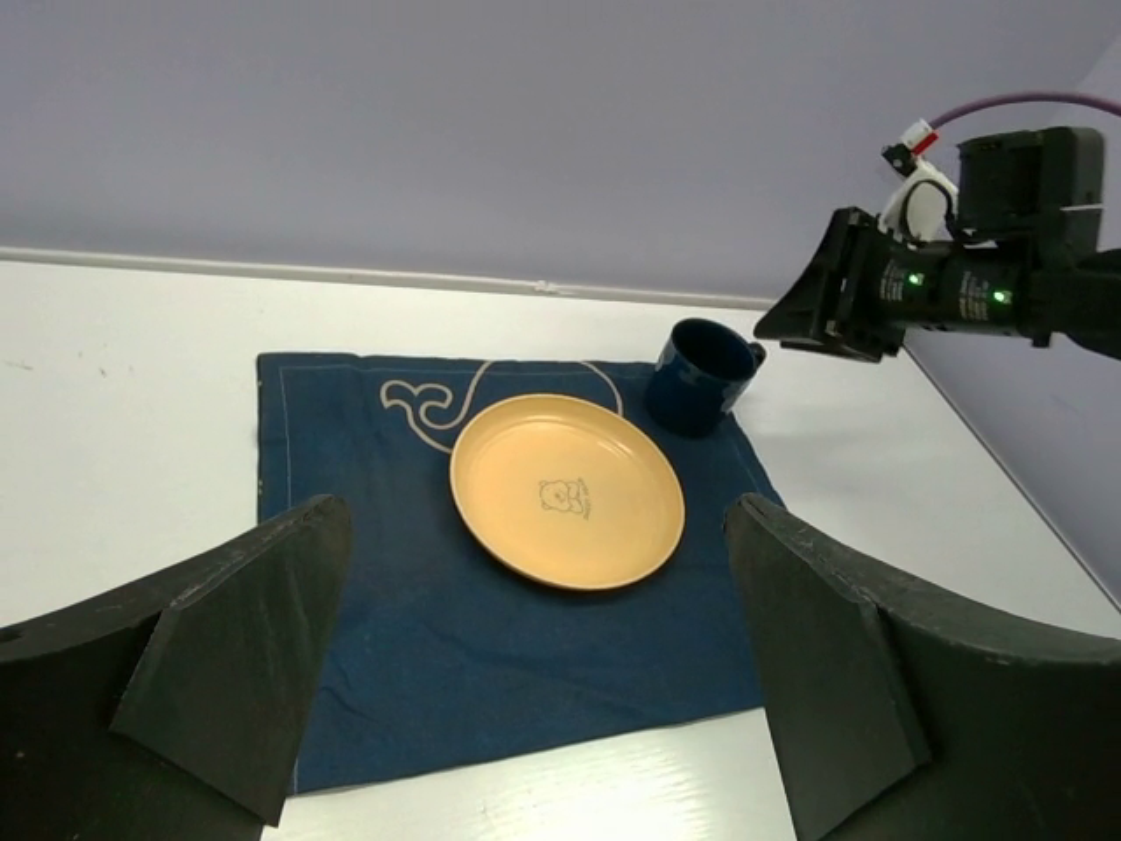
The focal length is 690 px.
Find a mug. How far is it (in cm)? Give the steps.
Position in the image: (675, 386)
Edges: (672, 431), (727, 328)
Span in pixels = √((727 - 672)² + (431 - 328)²) = 117 px
Actual span ≈ 11.6 cm
Depth = focal length × actual span / span in pixels = 690 × 11.6 / 117 = 68.4 cm
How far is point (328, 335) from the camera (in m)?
0.636
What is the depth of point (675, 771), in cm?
45.2
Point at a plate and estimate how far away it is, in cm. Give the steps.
Position in the image: (563, 486)
Edges: (458, 438), (675, 547)
Span in pixels = √((675 - 458)² + (547 - 438)²) = 243 px
Actual span ≈ 19.9 cm
Depth = focal length × actual span / span in pixels = 690 × 19.9 / 243 = 56.5 cm
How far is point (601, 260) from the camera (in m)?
0.801
